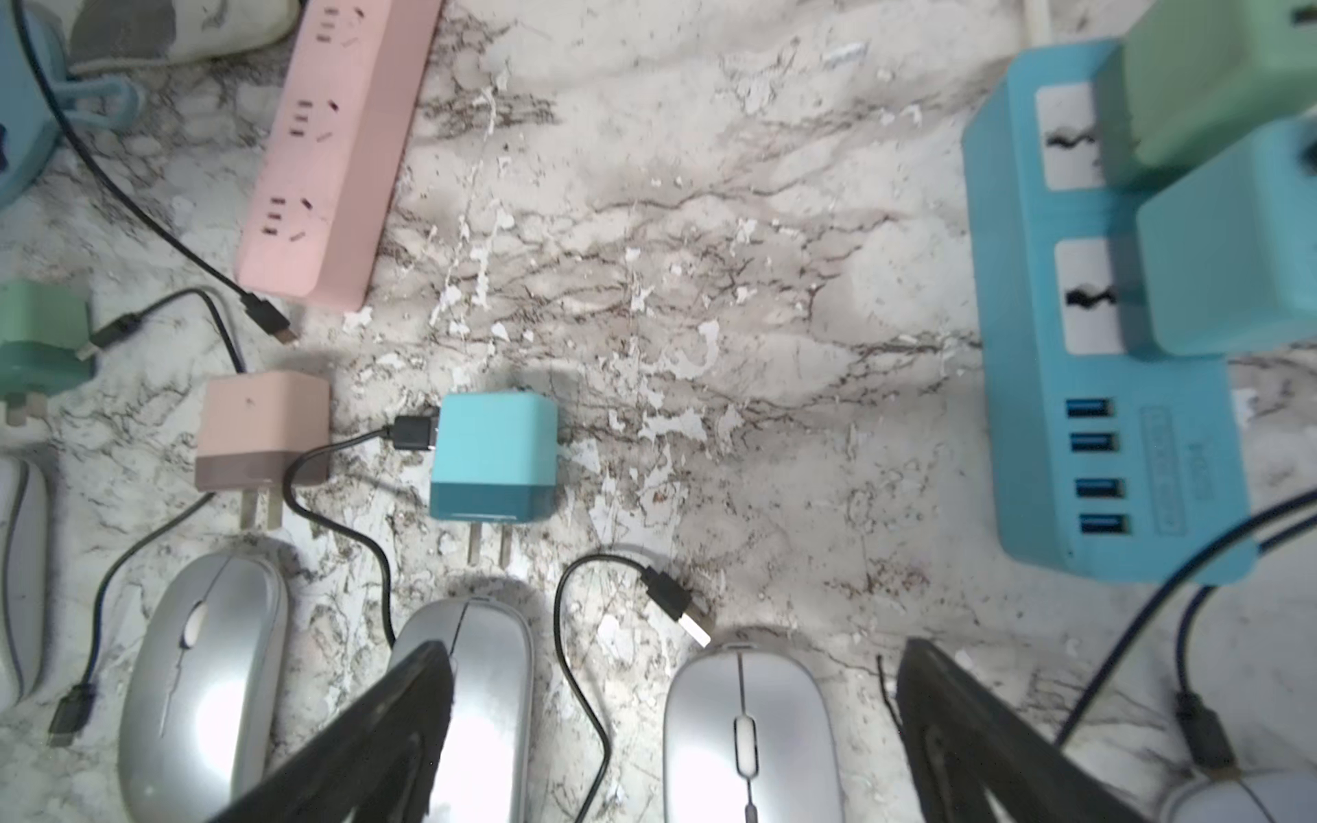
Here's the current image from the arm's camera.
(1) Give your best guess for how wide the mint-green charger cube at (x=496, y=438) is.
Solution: 0.044 m
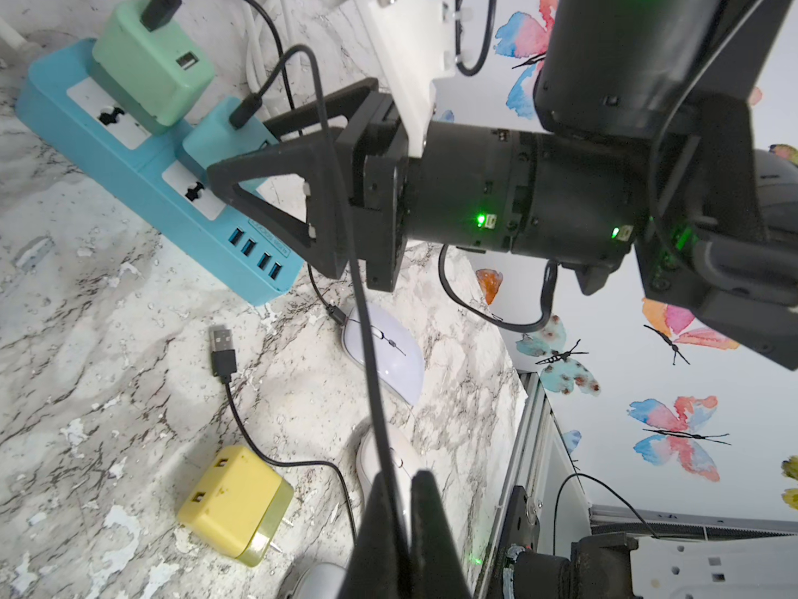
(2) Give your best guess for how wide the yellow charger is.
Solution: 0.049 m
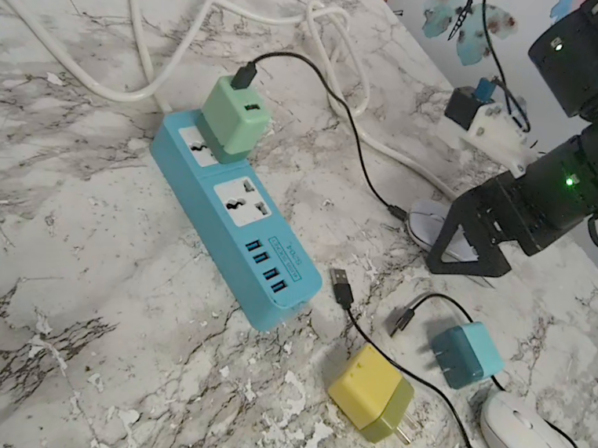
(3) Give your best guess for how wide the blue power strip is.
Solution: 0.055 m
